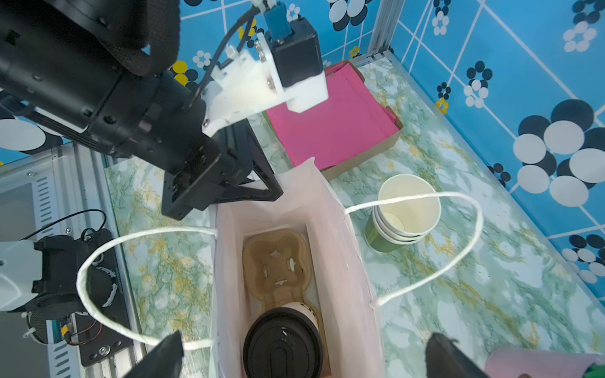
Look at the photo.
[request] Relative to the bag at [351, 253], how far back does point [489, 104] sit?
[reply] 13.2 in
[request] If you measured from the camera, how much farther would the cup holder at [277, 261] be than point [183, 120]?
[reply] 11.4 in
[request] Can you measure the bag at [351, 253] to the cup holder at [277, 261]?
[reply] 10.4 in
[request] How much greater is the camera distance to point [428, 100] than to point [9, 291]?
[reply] 15.3 in
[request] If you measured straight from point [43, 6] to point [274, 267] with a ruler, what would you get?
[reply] 15.9 in
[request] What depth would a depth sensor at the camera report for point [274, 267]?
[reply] 18.4 in
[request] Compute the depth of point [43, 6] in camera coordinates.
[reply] 5.1 in
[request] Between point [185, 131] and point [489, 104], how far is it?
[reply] 24.1 in
